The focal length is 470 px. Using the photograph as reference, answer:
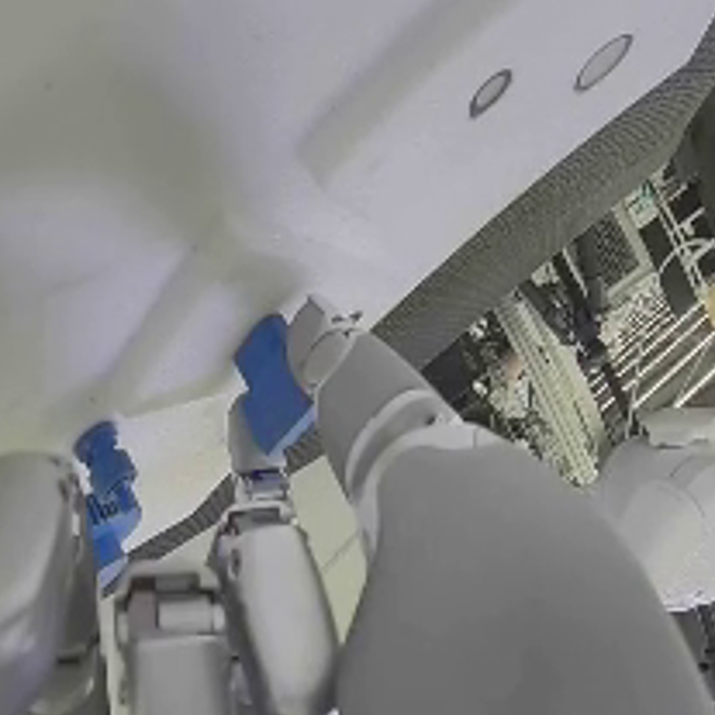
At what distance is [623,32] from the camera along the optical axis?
4.70 inches

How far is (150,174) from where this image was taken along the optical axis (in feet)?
0.248

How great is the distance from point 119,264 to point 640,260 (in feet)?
9.576

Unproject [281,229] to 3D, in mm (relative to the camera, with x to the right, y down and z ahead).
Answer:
(-18, -25, 114)

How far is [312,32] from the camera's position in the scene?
0.075 meters

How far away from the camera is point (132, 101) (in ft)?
0.207

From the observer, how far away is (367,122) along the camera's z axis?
3.80 inches

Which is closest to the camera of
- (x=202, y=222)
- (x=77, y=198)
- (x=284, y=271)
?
(x=77, y=198)

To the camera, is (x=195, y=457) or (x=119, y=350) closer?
(x=119, y=350)

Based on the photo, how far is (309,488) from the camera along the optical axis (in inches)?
50.72

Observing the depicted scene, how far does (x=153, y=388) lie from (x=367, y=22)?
92mm

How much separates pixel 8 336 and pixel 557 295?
2.567ft

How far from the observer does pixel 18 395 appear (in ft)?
0.284

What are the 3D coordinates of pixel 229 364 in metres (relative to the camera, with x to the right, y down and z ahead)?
(-0.041, 0.001, 0.149)

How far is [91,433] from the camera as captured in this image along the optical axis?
0.404 feet

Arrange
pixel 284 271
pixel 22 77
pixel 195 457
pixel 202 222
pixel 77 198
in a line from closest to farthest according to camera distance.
1. pixel 22 77
2. pixel 77 198
3. pixel 202 222
4. pixel 284 271
5. pixel 195 457

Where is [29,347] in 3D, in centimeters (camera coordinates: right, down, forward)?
(-6.4, -0.5, 8.0)

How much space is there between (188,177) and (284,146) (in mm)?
21

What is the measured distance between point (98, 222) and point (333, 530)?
4.150 ft

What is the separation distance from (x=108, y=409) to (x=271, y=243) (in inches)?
2.27

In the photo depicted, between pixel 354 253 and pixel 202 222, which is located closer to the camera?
pixel 202 222

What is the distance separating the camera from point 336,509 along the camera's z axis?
1.278 meters

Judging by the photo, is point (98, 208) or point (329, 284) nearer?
point (98, 208)
